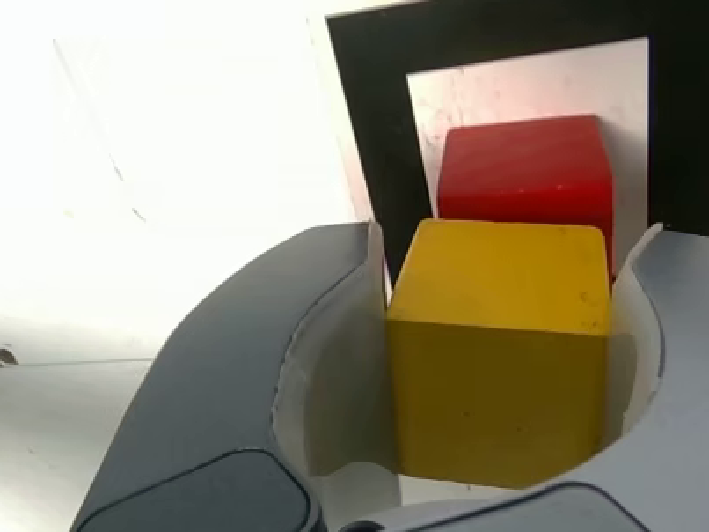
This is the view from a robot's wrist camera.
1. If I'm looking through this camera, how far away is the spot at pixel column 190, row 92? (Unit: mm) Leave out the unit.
200
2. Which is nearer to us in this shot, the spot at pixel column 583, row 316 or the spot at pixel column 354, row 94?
spot at pixel column 583, row 316
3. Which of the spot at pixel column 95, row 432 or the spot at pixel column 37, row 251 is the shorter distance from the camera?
spot at pixel column 37, row 251
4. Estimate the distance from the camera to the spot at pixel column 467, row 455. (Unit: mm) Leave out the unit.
125
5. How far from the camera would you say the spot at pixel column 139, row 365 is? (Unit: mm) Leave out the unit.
268
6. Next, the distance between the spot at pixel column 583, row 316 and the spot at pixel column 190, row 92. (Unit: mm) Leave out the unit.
135
